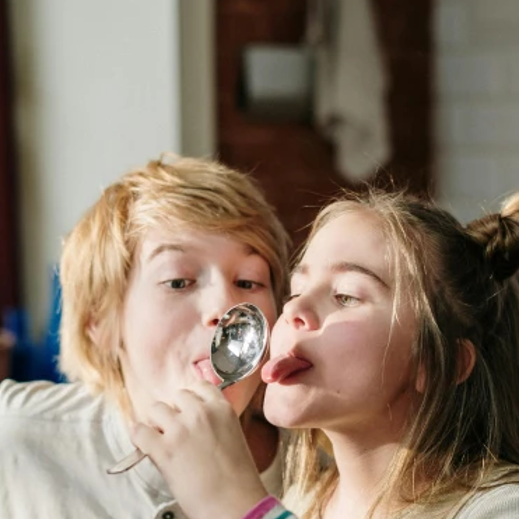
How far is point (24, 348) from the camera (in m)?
2.916
